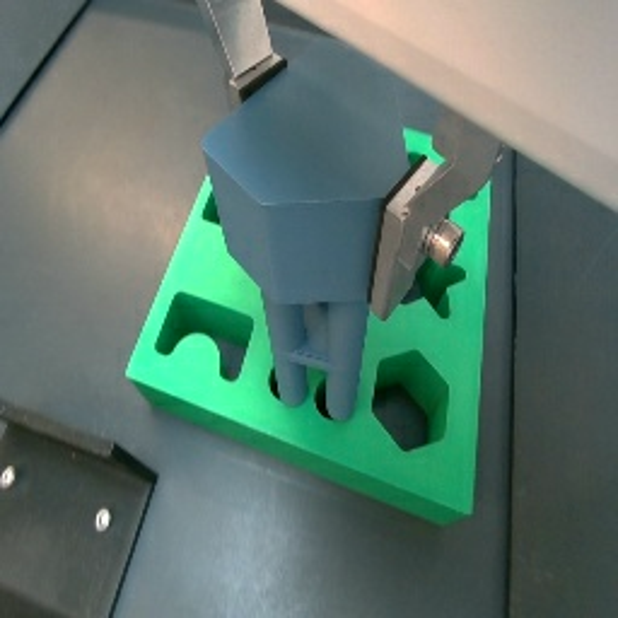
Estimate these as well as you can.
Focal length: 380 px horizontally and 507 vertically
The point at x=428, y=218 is 197 mm above the table.
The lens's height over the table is 288 mm.
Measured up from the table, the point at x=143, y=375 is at 50 mm.
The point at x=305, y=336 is 104 mm above the table.
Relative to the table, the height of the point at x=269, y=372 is 49 mm.
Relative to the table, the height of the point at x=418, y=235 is 192 mm.
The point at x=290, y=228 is 187 mm above the table.
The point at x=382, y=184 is 196 mm above the table.
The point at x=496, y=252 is 0 mm above the table.
